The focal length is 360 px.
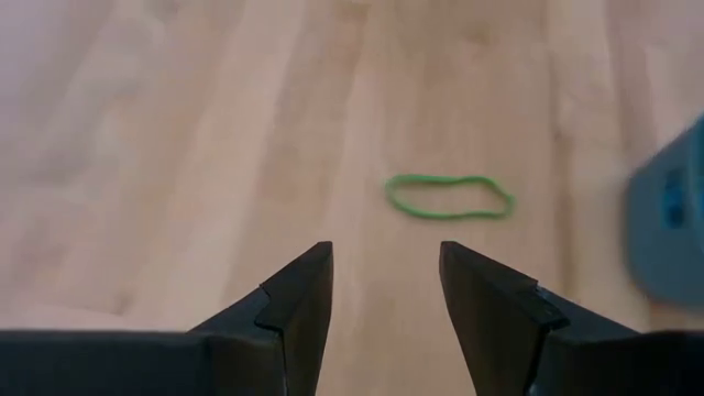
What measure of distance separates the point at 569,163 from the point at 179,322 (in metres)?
0.252

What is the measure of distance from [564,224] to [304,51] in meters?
0.209

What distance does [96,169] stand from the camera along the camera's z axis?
21.7cm

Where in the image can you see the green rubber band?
(450, 197)

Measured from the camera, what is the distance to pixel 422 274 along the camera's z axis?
0.201 meters

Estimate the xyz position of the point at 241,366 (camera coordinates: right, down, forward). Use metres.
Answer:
(-0.013, 0.020, 0.042)

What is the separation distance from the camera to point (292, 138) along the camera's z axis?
23.0cm

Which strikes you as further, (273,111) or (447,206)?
(273,111)

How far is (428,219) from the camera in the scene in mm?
213

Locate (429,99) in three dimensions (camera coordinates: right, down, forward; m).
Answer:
(0.051, -0.070, 0.244)

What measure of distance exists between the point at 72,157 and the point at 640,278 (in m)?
0.345

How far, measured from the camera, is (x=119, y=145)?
0.734 feet

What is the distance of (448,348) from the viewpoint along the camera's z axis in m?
0.187

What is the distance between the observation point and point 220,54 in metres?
0.253

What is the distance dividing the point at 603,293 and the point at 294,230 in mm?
180

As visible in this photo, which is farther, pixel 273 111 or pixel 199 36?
pixel 199 36

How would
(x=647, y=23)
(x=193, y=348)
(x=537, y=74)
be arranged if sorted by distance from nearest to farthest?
(x=193, y=348)
(x=537, y=74)
(x=647, y=23)

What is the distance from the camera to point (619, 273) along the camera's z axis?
205mm
